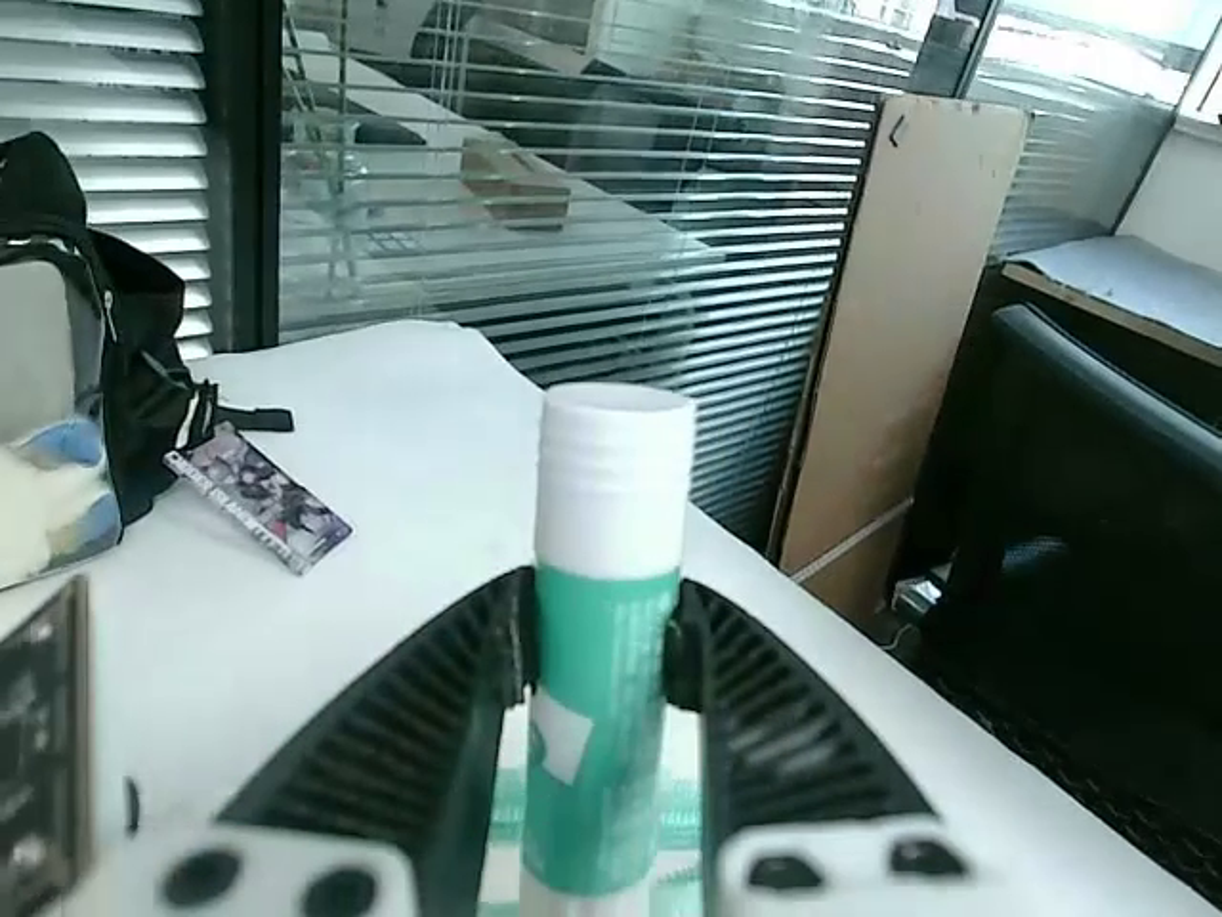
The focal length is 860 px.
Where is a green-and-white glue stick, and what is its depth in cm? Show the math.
Pixel: (611, 767)
Edges: (540, 648), (662, 655)
Size in pixels = sqrt((662 - 540)^2 + (655 - 648)^2) = 122 px
Actual size ≈ 1.8 cm
Depth = focal length * actual size / size in pixels = 860 * 1.8 / 122 = 12.7 cm
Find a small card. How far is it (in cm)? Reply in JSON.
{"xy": [258, 497], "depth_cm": 48.7}
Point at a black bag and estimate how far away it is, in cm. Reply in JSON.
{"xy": [96, 365], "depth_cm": 40.6}
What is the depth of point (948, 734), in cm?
47.8
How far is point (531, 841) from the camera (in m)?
0.140
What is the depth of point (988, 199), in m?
1.185
